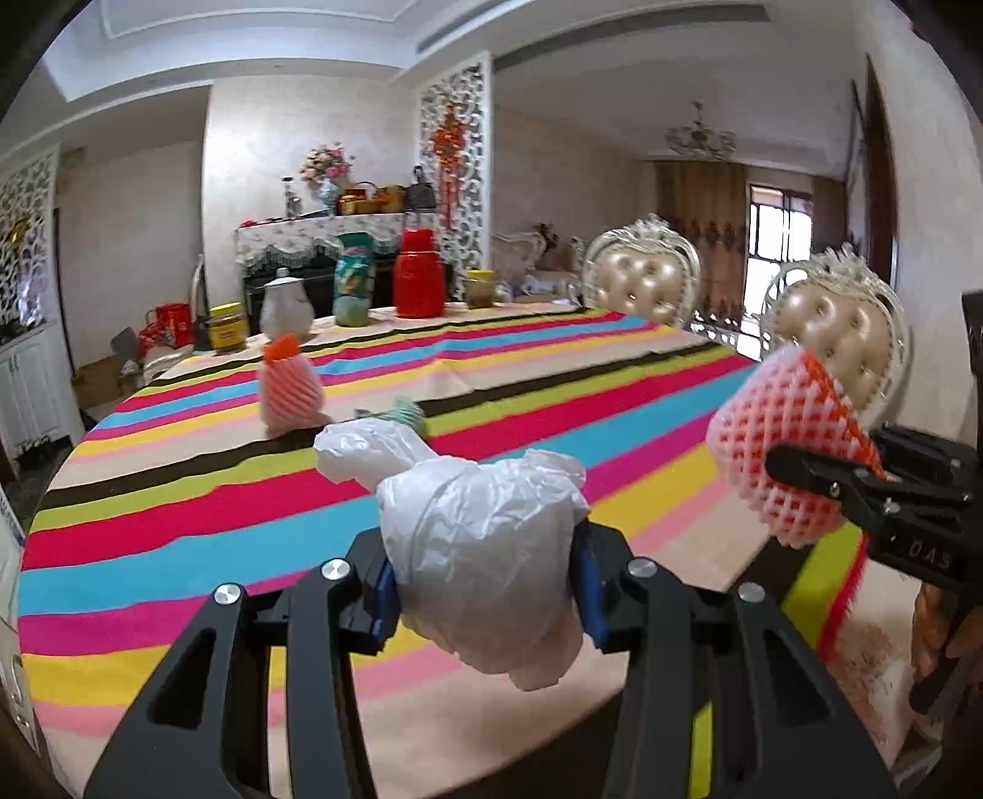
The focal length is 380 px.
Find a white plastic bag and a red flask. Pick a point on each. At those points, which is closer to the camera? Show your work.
White plastic bag: at (476, 539), depth ≈ 8.1 cm
Red flask: at (418, 278), depth ≈ 92.0 cm
Depths: 8.1 < 92.0
Answer: white plastic bag
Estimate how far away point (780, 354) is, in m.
0.136
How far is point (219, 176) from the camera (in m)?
1.807
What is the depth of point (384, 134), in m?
2.484
